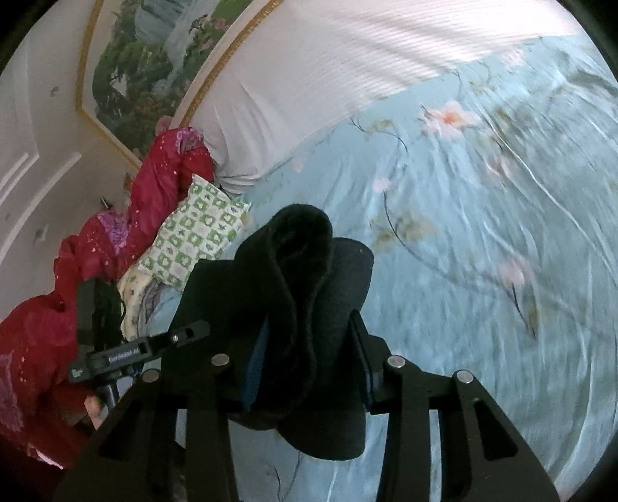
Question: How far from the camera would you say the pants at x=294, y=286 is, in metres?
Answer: 0.115 m

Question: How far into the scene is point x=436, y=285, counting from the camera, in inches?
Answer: 7.5 in

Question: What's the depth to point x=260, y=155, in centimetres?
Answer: 67.0 cm

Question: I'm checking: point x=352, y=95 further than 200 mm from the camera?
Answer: yes

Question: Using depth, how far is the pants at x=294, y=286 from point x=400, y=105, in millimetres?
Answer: 454 mm

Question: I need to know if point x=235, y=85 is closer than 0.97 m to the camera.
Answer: yes

